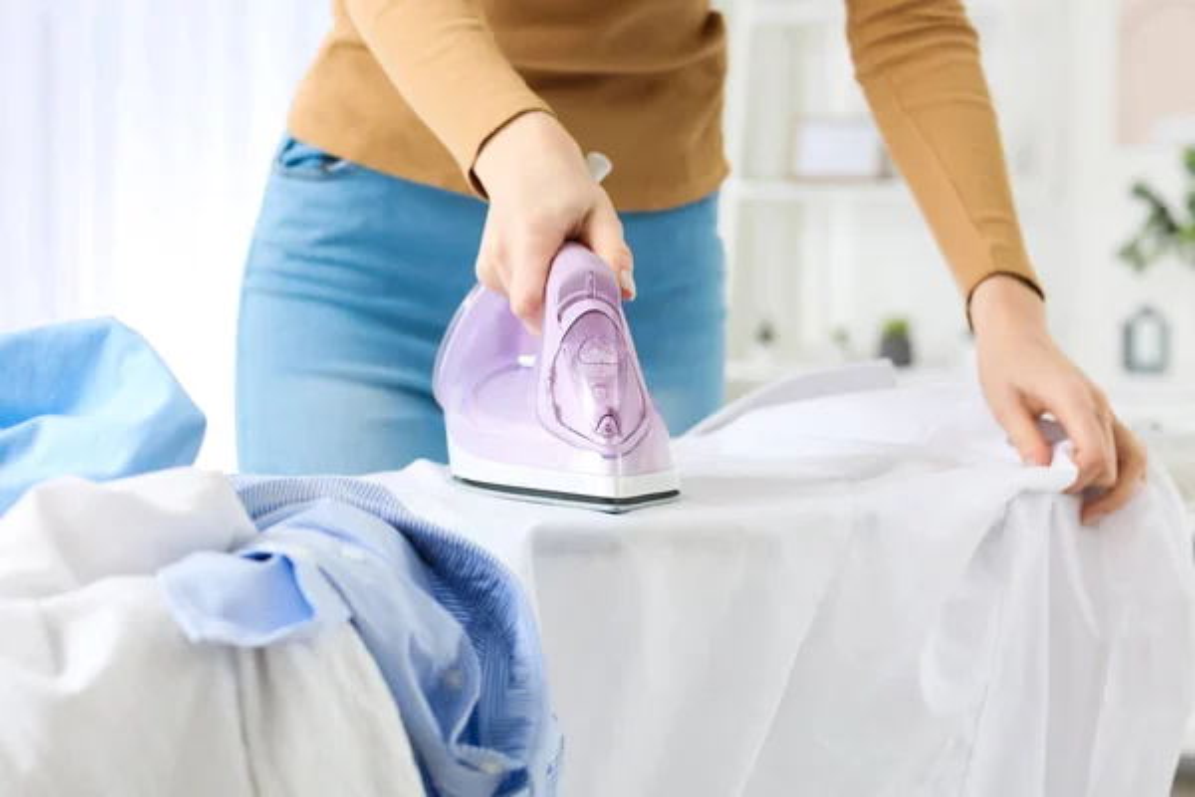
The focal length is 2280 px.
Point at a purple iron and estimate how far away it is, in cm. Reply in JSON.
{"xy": [554, 397], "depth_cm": 137.0}
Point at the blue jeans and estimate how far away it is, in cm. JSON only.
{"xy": [401, 301], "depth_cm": 174.5}
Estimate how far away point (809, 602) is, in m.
1.325
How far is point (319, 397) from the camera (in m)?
1.710
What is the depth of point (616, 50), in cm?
177.1
